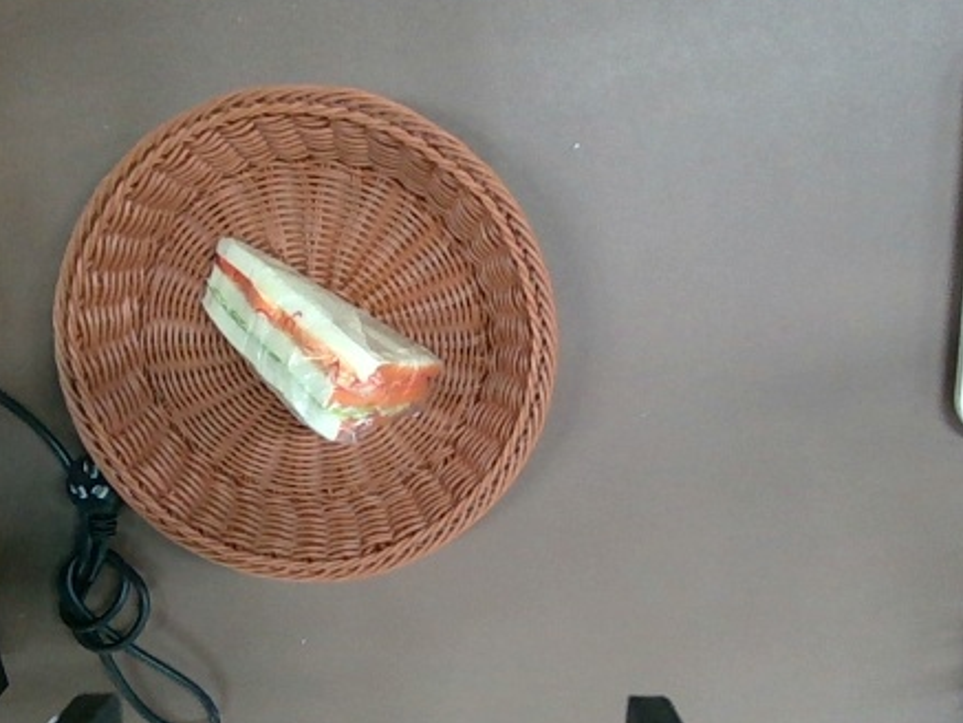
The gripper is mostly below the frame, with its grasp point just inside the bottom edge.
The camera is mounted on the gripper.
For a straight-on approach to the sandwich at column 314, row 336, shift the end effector 2.2 in left and 2.2 in up.
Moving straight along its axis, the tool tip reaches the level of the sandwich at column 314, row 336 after 11.8 in.
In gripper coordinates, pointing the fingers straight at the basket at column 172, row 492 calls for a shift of 6.1 in left and 1.7 in down.
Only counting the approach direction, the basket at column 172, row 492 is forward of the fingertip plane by 14.6 in.
